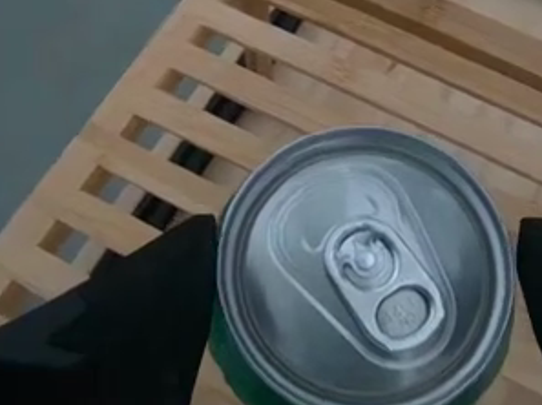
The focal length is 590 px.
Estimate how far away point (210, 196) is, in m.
0.240
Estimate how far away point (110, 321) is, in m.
0.065
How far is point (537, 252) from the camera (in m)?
0.100
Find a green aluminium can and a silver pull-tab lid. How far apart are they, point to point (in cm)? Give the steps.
Green aluminium can: at (364, 321), depth ≈ 10.0 cm
Silver pull-tab lid: at (384, 281), depth ≈ 10.4 cm
Offset in the image plane ≈ 0.7 cm
Depth offset = 10.4 - 10.0 = 0.4 cm
Straight-line distance = √(offset in the image plane² + depth offset²) = √(0.7² + 0.4²) = 0.8 cm
